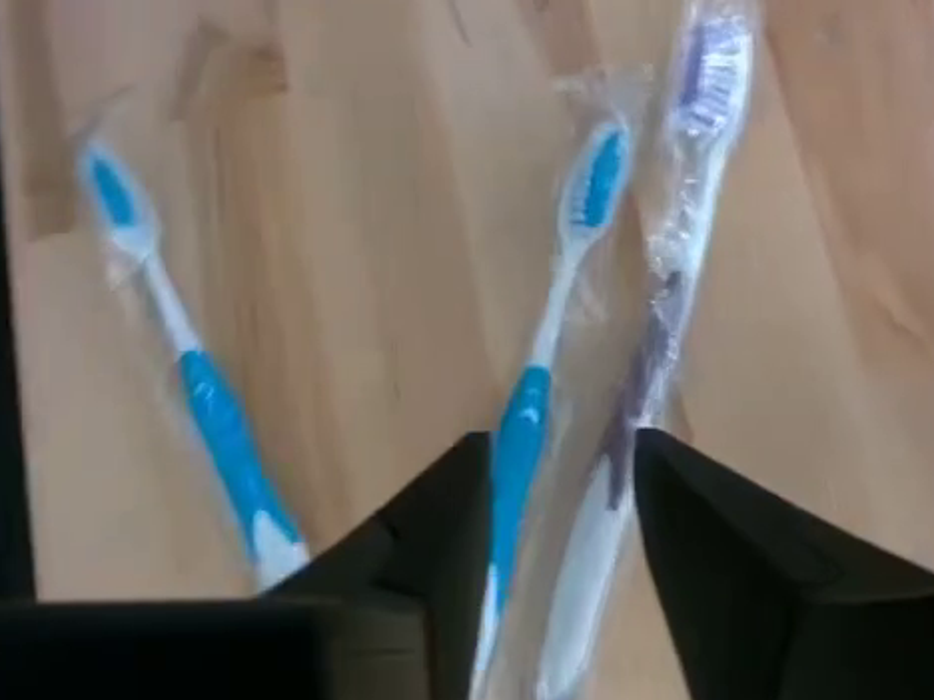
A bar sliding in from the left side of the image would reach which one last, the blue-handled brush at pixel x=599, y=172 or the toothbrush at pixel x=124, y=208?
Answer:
The blue-handled brush.
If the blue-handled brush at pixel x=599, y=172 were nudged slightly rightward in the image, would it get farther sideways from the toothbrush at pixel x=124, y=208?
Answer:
Yes.
